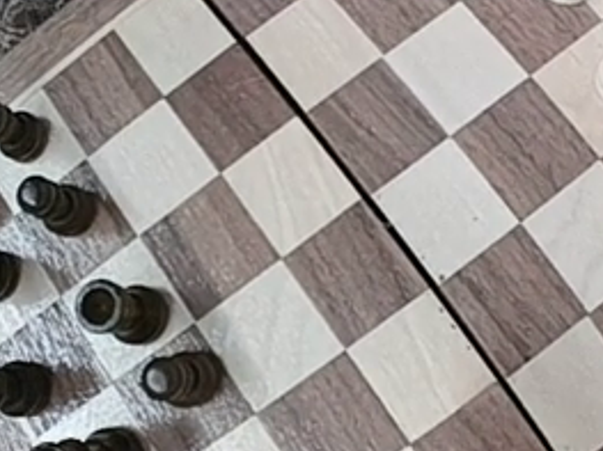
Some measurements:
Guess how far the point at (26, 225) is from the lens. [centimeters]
Around 23.0 centimeters
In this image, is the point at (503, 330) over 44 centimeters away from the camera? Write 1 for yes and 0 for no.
0
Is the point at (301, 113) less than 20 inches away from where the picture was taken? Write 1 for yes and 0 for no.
1
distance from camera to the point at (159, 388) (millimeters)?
Around 188 millimeters
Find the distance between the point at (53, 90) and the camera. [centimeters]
Around 23.8 centimeters
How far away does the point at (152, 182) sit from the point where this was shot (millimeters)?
Around 226 millimeters
